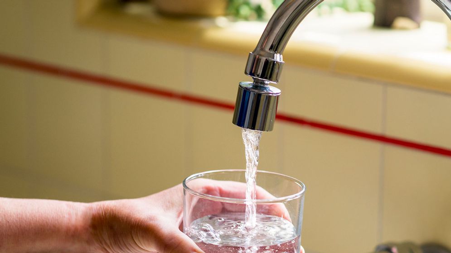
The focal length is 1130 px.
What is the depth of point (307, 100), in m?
1.087
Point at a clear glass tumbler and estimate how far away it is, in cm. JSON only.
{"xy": [242, 248], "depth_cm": 71.9}
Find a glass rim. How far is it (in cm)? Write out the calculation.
Location: (244, 200)
Opposite edges: (182, 184), (304, 190)
Size in pixels = sqrt((304 - 182)^2 + (190 - 184)^2) = 122 px
Physical size ≈ 7.9 cm
Depth = focal length * physical size / size in pixels = 1130 * 7.9 / 122 = 73.2 cm
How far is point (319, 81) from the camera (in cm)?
107.1
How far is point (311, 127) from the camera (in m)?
1.087
